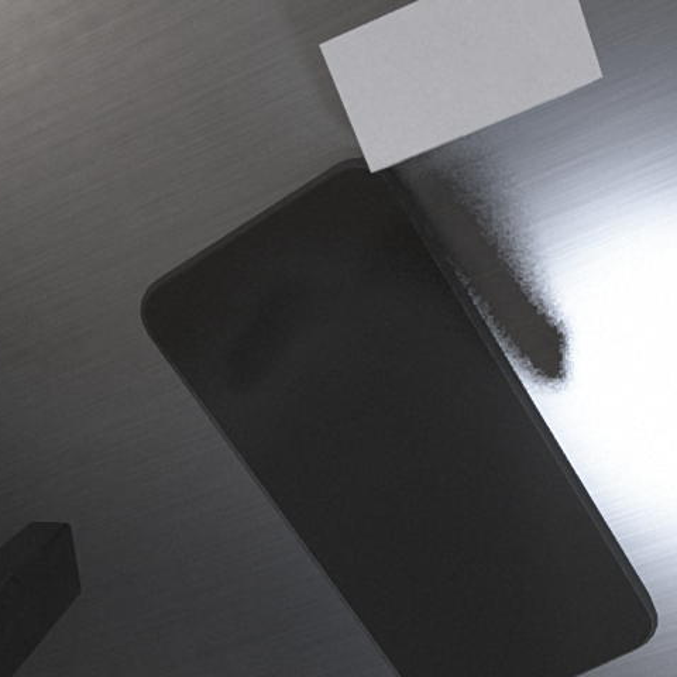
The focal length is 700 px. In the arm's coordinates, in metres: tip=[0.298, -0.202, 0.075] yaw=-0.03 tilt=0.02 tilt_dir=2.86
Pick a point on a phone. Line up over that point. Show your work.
Phone: at (397, 436)
Going straight down, the gripper lands at: (408, 441)
Gap right in the image ≈ -0.003 m
Gap up in the image ≈ 0.001 m
Image right, in the arm's axes = (cos(yaw), sin(yaw)) = (cos(-0.03), sin(-0.03)) = (1.000, -0.030)
Image up, in the arm's axes = (-sin(yaw), cos(yaw)) = (0.030, 1.000)
Move = gap right × image right + gap up × image up = -0.003 × (1.000, -0.030) + 0.001 × (0.030, 1.000) = (-0.003, 0.001) m
New position = tip + move = (0.298, -0.202) + (-0.003, 0.001) = (0.295, -0.201) m
Length of the move = √((-0.003)² + 0.001²) = 0.003 m
Lined up before the move (within 0.02 m)? 0.003 < 0.02, so yes
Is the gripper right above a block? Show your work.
Block: at (454, 69)
Going straight down, the gripper lands at: (408, 441)
Gap right in the image ≈ 0.011 m
Gap up in the image ≈ 0.079 m
Image right, in the arm's axes = (cos(yaw), sin(yaw)) = (cos(-0.03), sin(-0.03)) = (1.000, -0.030)
Image up, in the arm's axes = (-sin(yaw), cos(yaw)) = (0.030, 1.000)
Move = gap right × image right + gap up × image up = 0.011 × (1.000, -0.030) + 0.079 × (0.030, 1.000) = (0.013, 0.079) m
New position = tip + move = (0.298, -0.202) + (0.013, 0.079) = (0.311, -0.123) m
Length of the move = √(0.013² + 0.079²) = 0.080 m
Lined up (within 0.02 m)? 0.080 ≥ 0.02, so no
